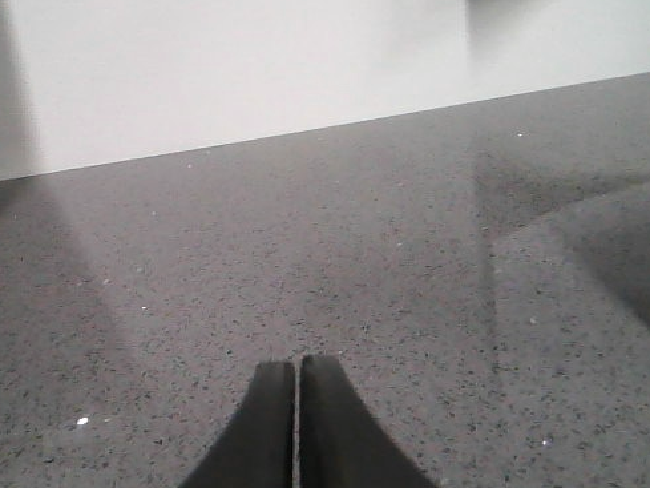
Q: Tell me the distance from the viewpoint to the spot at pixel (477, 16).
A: 612 millimeters.
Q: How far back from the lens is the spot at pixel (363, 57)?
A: 621 millimeters.
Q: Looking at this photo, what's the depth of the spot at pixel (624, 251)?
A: 342 millimeters.
